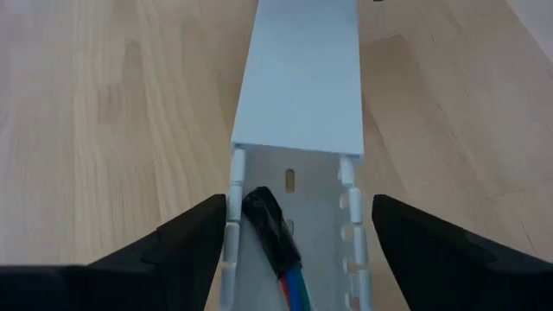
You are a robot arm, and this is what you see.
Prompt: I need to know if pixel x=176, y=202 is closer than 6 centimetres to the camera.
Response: No

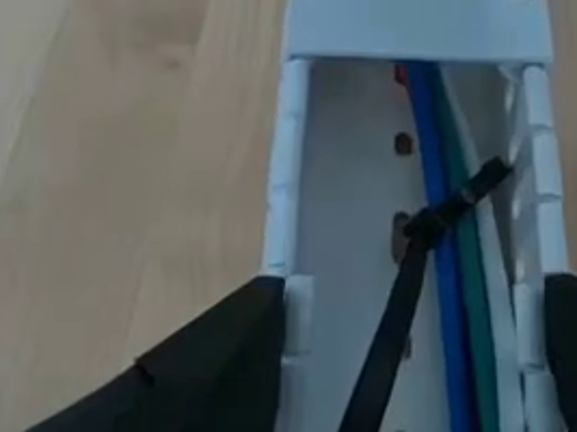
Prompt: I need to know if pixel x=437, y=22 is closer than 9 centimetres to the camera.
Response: No

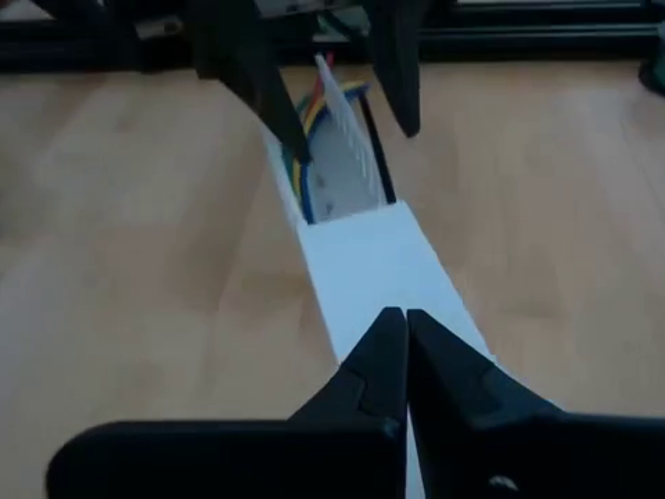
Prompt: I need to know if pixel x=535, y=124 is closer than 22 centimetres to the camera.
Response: No

